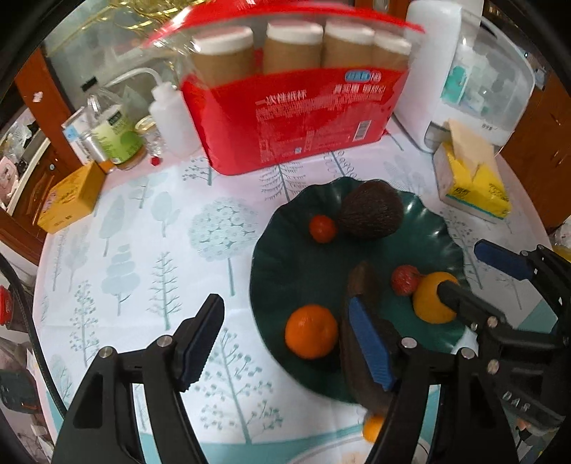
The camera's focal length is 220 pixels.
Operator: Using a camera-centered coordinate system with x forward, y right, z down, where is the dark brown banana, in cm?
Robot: [17.8, 6.9, 3.8]
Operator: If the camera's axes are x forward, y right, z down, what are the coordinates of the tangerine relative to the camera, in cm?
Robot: [16.0, 2.1, 6.9]
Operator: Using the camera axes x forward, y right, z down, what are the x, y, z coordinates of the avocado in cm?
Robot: [19.8, 8.4, -2.6]
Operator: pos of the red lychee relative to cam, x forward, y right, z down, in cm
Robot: [18.4, 11.5, 3.7]
